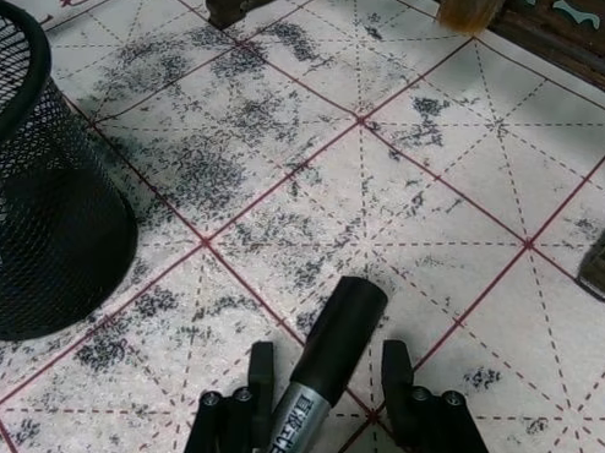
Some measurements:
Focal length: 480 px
The segment joining the spot at (524, 216) and the marker at pixel (321, 378) has a length of 4.8 in.
The spot at (159, 113) has a depth from the camera of 10.3 in.
The spot at (159, 113) lies at a distance from the spot at (388, 321) of about 6.5 in.
The marker at pixel (321, 378) is at a depth of 6.6 in.
When the spot at (388, 321) and the spot at (227, 135) are compared by camera distance, the farther is the spot at (227, 135).
The z-distance from the camera to the spot at (501, 393) is 7.1 in.
